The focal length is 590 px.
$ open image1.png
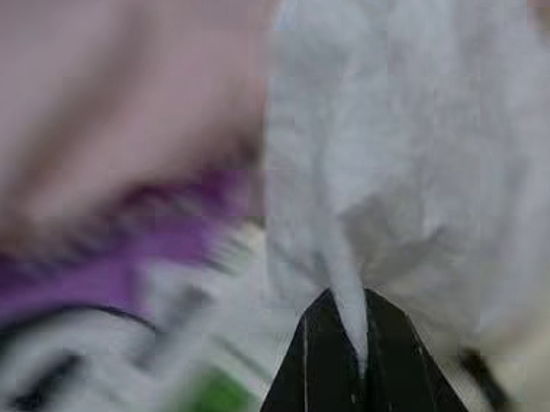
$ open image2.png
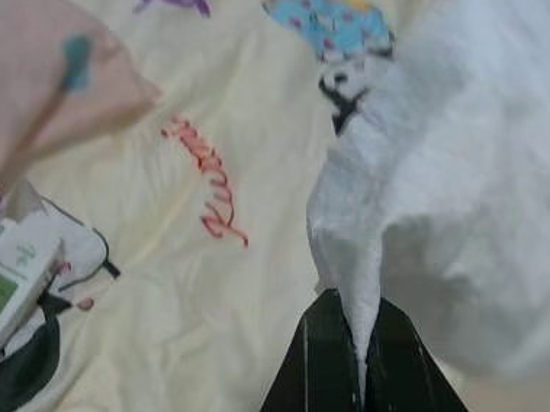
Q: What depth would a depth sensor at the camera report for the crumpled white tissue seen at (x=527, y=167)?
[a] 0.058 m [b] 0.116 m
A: b
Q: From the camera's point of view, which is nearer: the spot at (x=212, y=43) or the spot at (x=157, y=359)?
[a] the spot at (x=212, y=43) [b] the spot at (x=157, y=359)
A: b
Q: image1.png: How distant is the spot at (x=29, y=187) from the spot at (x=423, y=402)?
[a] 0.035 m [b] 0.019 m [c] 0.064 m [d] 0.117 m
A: d
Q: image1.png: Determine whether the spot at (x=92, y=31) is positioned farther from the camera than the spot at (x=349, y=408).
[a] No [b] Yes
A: b
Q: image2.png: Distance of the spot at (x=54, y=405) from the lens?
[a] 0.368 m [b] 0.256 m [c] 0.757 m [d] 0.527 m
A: a
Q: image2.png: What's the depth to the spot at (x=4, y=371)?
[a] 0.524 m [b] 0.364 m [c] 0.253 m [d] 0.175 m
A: b
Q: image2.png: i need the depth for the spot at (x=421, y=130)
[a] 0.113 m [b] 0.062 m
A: a
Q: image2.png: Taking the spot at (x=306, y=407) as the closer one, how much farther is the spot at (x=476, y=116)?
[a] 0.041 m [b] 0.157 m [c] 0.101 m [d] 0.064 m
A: a
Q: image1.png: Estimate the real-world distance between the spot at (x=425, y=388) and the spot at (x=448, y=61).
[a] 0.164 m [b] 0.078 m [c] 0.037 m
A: b
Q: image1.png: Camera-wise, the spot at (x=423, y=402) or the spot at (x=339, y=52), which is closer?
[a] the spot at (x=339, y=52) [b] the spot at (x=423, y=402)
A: b
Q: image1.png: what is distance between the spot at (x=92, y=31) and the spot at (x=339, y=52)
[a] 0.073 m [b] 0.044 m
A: a
